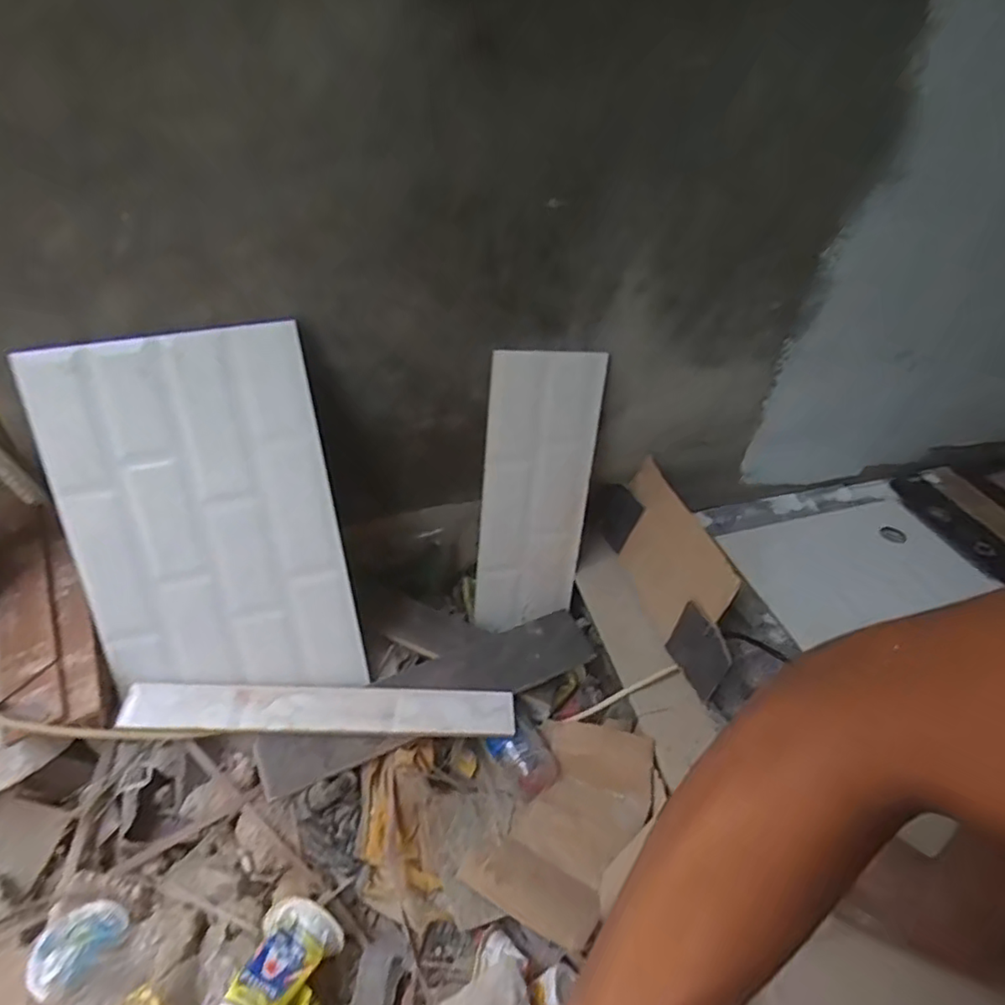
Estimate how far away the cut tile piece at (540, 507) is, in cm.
74.8
